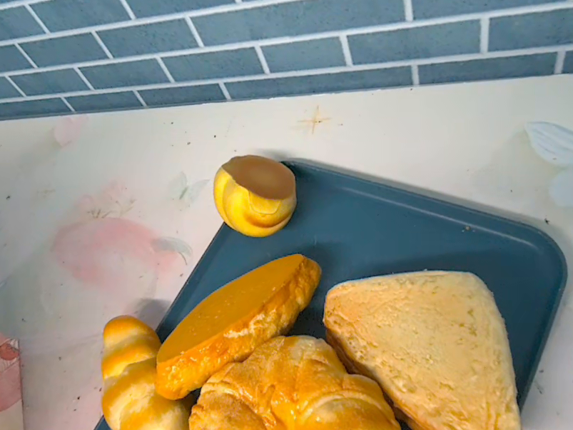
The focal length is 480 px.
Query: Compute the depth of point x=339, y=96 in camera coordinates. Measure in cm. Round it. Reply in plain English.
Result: 50 cm, roughly.
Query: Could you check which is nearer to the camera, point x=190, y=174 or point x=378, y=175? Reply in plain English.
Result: Point x=378, y=175 is in front.
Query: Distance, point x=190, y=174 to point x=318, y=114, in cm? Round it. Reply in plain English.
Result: Looks like 14 cm.
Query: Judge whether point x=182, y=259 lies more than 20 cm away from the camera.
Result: Yes
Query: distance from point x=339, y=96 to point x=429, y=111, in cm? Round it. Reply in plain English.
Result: Somewhere around 9 cm.
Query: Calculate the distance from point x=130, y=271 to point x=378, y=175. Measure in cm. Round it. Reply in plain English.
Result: Roughly 25 cm in a straight line.
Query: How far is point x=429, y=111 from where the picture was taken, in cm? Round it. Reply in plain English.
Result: The camera is 46 cm from point x=429, y=111.
